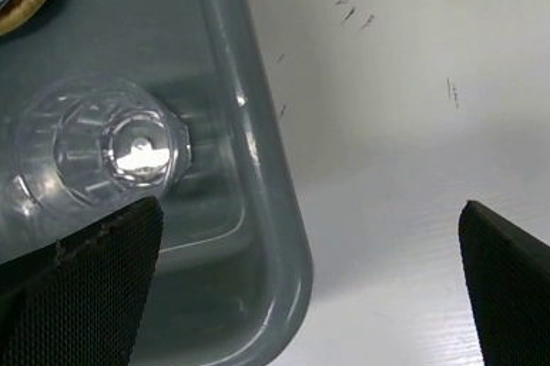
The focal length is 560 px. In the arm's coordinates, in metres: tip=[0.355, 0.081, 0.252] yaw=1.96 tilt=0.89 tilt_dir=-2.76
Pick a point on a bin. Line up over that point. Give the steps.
Bin: at (245, 174)
Where the gripper would land: (323, 175)
Gap right in the picture ≈ -0.032 m
Gap up in the picture ≈ 0.006 m
Picture right, in the arm's axes = (cos(yaw), sin(yaw)) = (cos(1.96), sin(1.96)) = (-0.379, 0.925)
Picture up, in the arm's axes = (-sin(yaw), cos(yaw)) = (-0.925, -0.379)
Move = gap right × picture right + gap up × picture up = -0.032 × (-0.379, 0.925) + 0.006 × (-0.925, -0.379) = (0.007, -0.032) m
Target = tip + move = (0.355, 0.081) + (0.007, -0.032) = (0.362, 0.049) m
Length of the move = √(0.007² + (-0.032)²) = 0.033 m
Lined up to begin with (within 0.02 m)? 0.033 ≥ 0.02, so no
